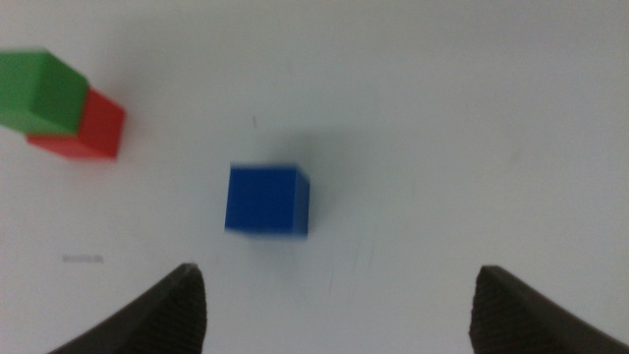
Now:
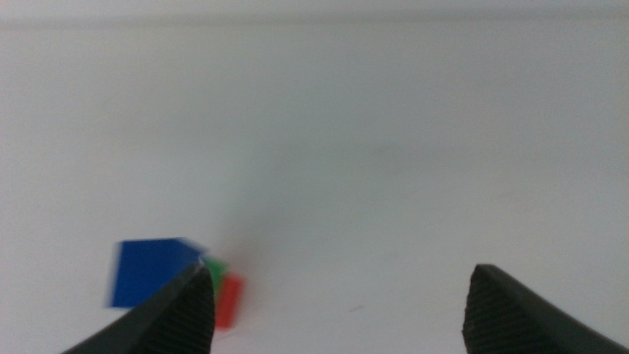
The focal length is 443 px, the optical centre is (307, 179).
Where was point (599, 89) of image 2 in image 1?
out of view
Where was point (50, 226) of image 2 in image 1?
out of view
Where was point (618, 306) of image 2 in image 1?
[553, 66]
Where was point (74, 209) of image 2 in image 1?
out of view
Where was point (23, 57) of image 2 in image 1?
out of view
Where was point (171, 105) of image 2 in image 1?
out of view
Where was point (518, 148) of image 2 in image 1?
out of view
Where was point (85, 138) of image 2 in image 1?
out of view
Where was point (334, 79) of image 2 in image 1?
out of view
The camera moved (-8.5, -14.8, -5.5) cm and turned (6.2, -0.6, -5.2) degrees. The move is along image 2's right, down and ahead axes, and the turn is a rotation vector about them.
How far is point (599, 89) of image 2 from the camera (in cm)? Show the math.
Match in image 1: out of view, so can't triangulate
Depth by eye ~ 48.7 cm
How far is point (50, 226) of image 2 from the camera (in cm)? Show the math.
Match in image 1: out of view, so can't triangulate
Depth by eye ~ 53.0 cm
